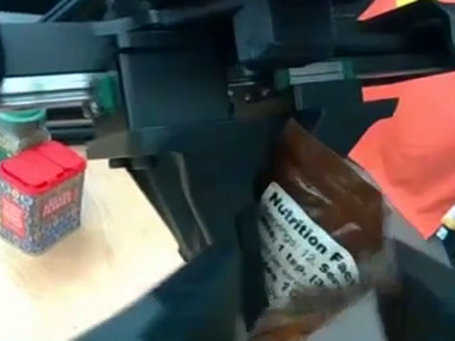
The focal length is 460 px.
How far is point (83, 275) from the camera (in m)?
0.412
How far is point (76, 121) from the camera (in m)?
0.553
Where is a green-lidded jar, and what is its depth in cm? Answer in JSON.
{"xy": [19, 133], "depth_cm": 39.6}
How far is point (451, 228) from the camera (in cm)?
180.9
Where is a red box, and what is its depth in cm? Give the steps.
Position in the image: (40, 175)
Edge pixels: (41, 144), (41, 251)
Apparent span = 251 - 144 = 107 px
Actual span ≈ 9.7 cm
Depth = focal length · actual span / apparent span = 460 · 9.7 / 107 = 41.7 cm
